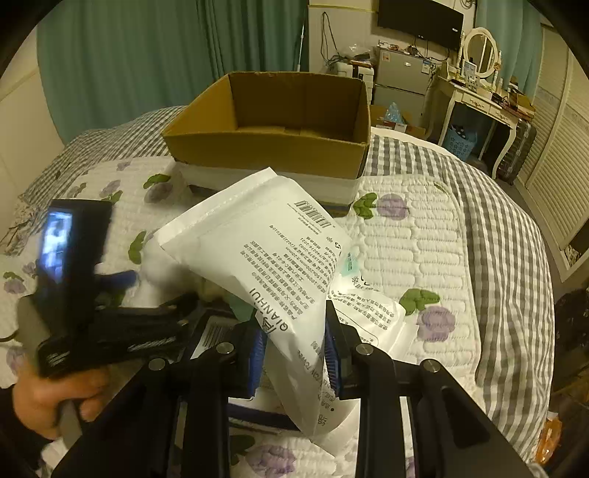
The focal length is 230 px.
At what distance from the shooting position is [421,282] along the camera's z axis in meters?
0.21

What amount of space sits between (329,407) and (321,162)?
194mm

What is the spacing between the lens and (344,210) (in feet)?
0.85

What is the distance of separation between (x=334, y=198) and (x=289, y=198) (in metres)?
0.11

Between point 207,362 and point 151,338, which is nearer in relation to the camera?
point 207,362

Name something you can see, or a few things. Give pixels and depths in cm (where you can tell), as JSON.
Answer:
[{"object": "floral quilt", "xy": [412, 235], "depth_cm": 24.1}, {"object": "white dressing table", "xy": [475, 99]}, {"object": "shuttered wardrobe", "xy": [559, 154]}, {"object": "white printed pouch", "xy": [265, 253], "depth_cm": 11.4}, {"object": "open cardboard box", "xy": [279, 121], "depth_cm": 34.6}, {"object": "flat dark-edged package", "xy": [264, 415], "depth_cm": 14.1}]

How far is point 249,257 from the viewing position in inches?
4.39

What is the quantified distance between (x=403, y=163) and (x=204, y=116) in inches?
11.77

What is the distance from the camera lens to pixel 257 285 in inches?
4.04

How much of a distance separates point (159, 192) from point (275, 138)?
0.21 m

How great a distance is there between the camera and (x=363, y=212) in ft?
0.88

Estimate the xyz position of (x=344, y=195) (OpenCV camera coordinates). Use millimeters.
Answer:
(53, -54, 232)

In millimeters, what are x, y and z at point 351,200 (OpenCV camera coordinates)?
(63, -51, 242)

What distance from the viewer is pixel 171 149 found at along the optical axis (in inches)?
8.13

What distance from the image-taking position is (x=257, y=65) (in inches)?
60.86

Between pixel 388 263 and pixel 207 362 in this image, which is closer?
pixel 207 362

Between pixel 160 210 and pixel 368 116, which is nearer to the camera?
pixel 368 116

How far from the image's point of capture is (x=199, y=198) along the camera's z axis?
288mm
